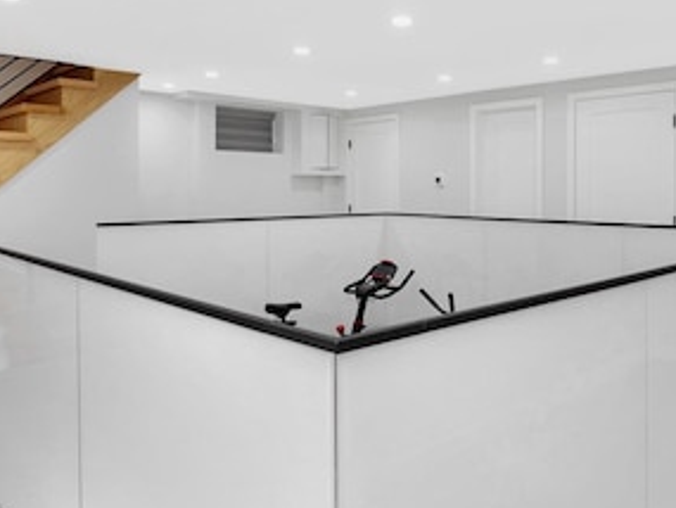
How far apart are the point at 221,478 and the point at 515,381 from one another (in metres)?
0.62

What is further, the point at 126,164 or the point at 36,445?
the point at 126,164

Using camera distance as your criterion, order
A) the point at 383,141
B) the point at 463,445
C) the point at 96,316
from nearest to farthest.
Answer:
the point at 463,445 → the point at 96,316 → the point at 383,141

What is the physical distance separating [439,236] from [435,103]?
7.99ft

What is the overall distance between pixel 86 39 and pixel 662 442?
410 centimetres

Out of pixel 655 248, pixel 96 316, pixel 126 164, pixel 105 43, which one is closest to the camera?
pixel 96 316

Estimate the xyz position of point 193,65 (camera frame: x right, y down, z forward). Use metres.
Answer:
(-1.16, -1.55, 5.00)

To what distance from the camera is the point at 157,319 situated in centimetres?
146

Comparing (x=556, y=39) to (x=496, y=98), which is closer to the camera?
(x=556, y=39)

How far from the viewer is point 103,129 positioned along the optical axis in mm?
5453

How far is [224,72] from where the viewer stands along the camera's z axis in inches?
209

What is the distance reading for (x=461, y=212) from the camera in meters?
6.66

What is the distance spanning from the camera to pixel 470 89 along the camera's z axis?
20.1ft

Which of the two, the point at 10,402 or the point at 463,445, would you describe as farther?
the point at 10,402

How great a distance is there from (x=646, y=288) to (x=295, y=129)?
21.6ft

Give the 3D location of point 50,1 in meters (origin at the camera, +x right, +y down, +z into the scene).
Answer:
(-1.54, -1.38, 3.35)

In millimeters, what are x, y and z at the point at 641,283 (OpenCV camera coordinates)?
(846, 76, 1669)

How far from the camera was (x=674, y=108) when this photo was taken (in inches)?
191

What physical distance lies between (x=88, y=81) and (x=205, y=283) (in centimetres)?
236

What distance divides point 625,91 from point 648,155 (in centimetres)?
60

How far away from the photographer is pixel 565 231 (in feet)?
13.7

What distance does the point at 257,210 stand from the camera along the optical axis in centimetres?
777

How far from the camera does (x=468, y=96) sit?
21.1 feet
